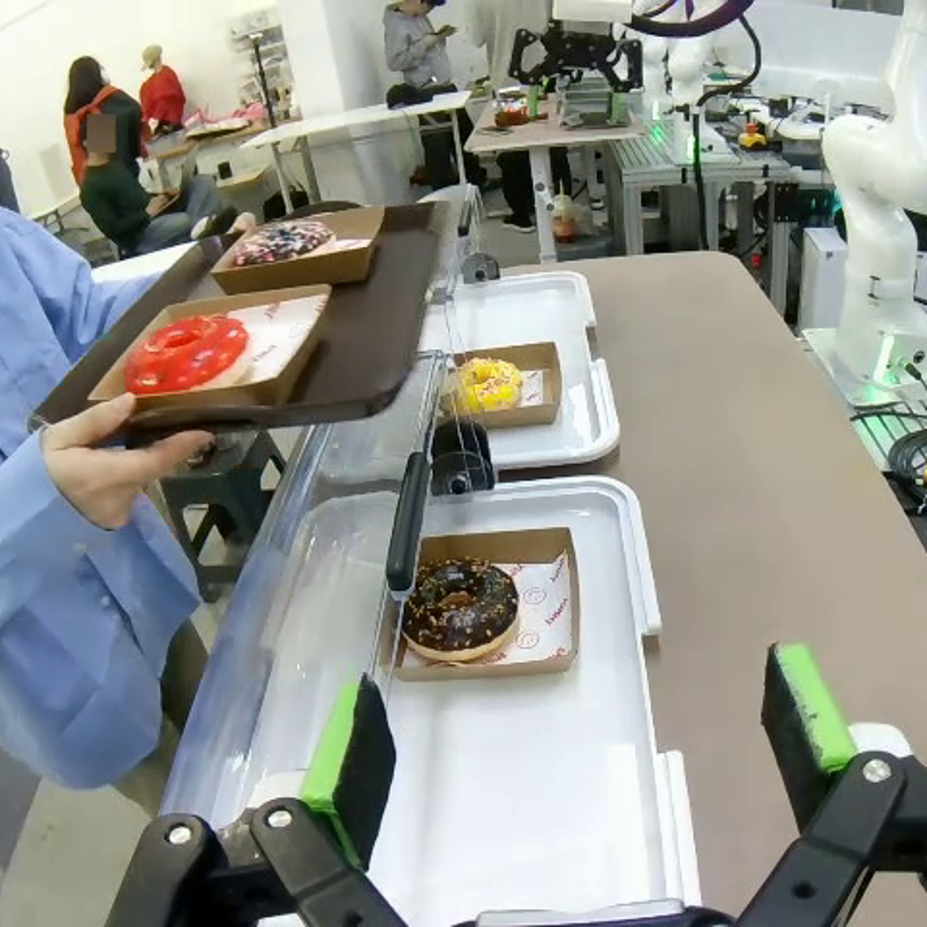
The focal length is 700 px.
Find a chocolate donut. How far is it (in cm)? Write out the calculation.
Position in the image: (462, 607)
Endpoints: (406, 605), (516, 615)
Apparent size = sqrt((516 - 406)^2 + (615 - 605)^2) = 110 px
True size: about 8.3 cm
Distance = focal length * true size / apparent size = 700 * 8.3 / 110 = 52.8 cm
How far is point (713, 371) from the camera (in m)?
0.790
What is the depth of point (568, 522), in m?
0.598
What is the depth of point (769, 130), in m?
2.275
